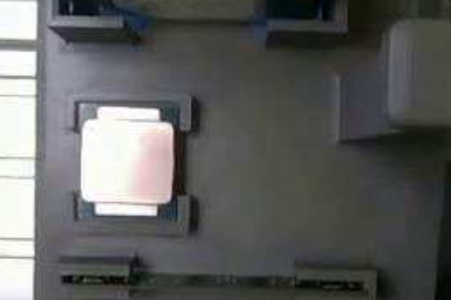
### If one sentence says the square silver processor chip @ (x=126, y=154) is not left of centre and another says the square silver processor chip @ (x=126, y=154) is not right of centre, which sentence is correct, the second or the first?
the second

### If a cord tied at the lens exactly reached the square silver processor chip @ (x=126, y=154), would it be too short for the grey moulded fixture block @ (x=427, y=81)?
no

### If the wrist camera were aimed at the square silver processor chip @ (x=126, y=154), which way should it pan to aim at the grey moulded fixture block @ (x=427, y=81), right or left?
right

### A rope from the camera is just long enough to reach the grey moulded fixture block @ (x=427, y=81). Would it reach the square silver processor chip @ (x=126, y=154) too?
no

